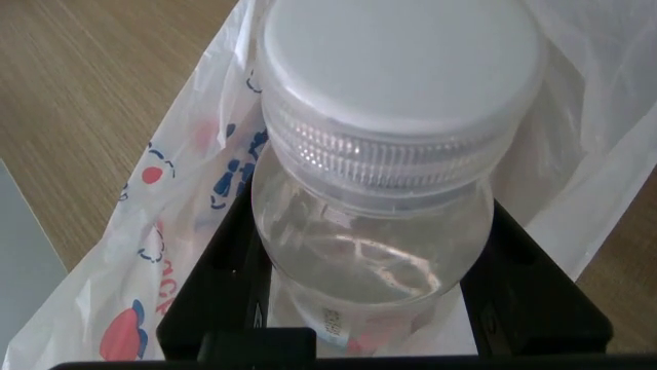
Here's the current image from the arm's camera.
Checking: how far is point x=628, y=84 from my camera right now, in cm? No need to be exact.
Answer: 15
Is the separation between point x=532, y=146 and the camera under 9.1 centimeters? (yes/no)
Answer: No.
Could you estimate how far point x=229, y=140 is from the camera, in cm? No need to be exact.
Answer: 22
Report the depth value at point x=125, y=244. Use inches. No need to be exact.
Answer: 7
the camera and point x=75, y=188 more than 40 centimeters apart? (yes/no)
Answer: No.
